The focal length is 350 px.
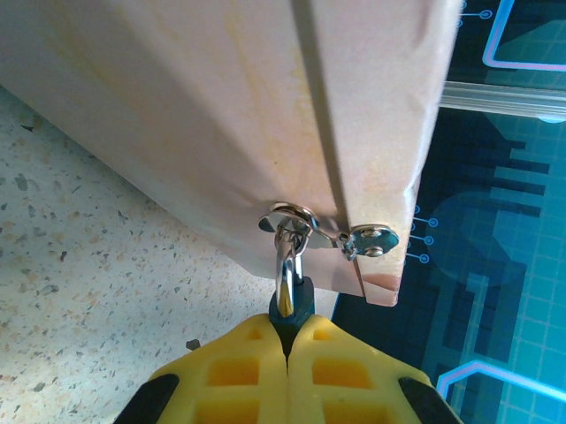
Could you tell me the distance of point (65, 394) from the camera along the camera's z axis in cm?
13.1

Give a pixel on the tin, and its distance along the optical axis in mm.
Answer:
(177, 106), 63 mm

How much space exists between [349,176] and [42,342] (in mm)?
121

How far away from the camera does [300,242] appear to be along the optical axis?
86 millimetres

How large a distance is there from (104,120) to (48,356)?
0.094m

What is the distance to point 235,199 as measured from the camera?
93 mm

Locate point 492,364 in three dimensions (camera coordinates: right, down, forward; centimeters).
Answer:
(35.8, 26.2, 58.2)

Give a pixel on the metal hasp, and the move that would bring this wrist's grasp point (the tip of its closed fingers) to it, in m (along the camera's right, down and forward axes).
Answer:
(305,222), offset (0.004, -0.032, -0.011)

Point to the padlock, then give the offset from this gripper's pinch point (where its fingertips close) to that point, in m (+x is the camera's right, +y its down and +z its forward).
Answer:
(301,302), offset (0.003, -0.011, -0.006)

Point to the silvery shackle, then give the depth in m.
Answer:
[285,265], 0.082 m

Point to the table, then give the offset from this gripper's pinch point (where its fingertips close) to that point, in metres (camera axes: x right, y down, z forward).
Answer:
(88, 291), offset (-0.075, -0.003, 0.038)

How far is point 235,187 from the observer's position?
0.086m

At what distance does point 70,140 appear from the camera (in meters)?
0.110

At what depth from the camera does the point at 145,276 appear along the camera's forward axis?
157 millimetres

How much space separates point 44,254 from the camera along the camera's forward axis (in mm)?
111

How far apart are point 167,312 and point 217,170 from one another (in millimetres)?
124

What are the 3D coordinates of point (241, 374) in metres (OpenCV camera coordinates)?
(-0.008, 0.034, 0.071)

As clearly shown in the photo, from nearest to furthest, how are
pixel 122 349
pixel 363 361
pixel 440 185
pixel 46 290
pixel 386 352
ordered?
pixel 363 361 → pixel 46 290 → pixel 122 349 → pixel 386 352 → pixel 440 185

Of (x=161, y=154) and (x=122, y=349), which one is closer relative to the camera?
(x=161, y=154)

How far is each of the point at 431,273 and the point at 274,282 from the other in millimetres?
450

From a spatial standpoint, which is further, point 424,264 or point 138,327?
point 424,264

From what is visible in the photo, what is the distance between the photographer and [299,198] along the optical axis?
0.079 metres
